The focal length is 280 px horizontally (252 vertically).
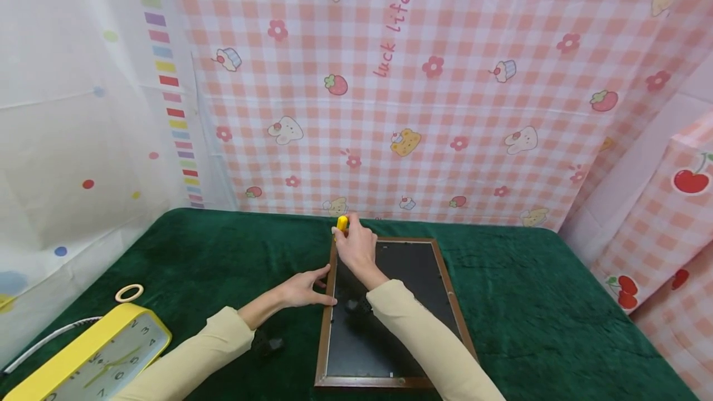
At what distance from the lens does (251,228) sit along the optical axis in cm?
68.3

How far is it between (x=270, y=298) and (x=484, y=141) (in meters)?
0.54

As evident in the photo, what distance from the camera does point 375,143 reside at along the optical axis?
61.1cm

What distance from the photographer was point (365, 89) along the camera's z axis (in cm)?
54.9

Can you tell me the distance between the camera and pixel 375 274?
0.42 metres

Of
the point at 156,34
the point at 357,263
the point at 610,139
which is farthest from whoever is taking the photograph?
the point at 610,139

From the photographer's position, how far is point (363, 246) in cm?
45.6

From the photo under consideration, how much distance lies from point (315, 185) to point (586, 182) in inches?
26.50

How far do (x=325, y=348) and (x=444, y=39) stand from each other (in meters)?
0.60

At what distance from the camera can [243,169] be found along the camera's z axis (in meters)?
0.65

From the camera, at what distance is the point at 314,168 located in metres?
0.66

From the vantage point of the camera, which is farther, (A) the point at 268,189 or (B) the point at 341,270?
(A) the point at 268,189

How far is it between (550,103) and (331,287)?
58.8 centimetres

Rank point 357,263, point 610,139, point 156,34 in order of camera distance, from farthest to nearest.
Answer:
point 610,139 → point 156,34 → point 357,263

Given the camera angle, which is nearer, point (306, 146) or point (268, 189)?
point (306, 146)

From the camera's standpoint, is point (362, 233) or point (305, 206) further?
point (305, 206)

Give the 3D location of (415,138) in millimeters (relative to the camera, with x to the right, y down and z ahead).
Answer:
(121, -148, 600)

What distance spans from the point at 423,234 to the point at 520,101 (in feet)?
1.23

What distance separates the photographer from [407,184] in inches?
26.34

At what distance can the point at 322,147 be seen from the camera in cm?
62.8

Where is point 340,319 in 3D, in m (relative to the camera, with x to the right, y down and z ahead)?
(-0.032, 0.221, 0.467)

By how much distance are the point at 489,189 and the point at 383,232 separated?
11.05 inches

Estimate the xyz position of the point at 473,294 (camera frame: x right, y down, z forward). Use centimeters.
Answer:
(22.2, 20.4, 54.0)
